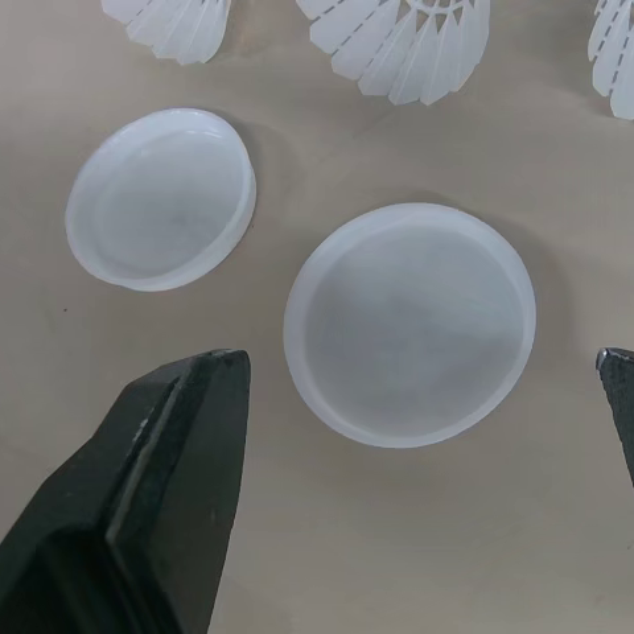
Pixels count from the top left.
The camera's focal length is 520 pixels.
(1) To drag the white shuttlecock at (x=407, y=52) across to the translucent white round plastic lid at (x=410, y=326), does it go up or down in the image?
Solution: down
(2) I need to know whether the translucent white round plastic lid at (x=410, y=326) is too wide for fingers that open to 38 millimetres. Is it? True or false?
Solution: true
